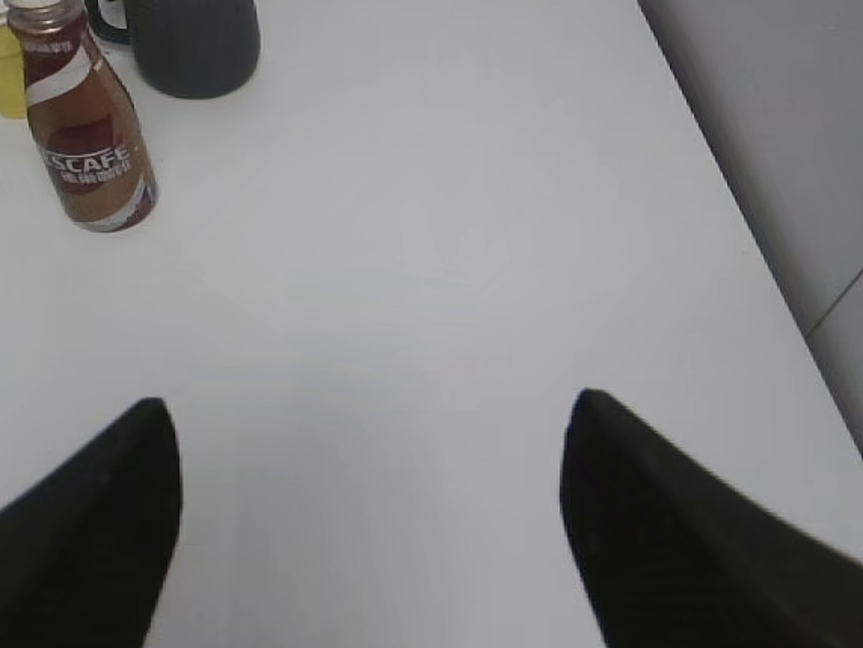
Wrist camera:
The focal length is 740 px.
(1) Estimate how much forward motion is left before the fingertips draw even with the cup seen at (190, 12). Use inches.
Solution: 16.0 in more.
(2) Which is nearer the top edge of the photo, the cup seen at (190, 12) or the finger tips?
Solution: The cup seen at (190, 12) is closer to the top edge than the finger tips.
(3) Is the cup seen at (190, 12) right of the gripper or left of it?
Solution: Going by the photo, left.
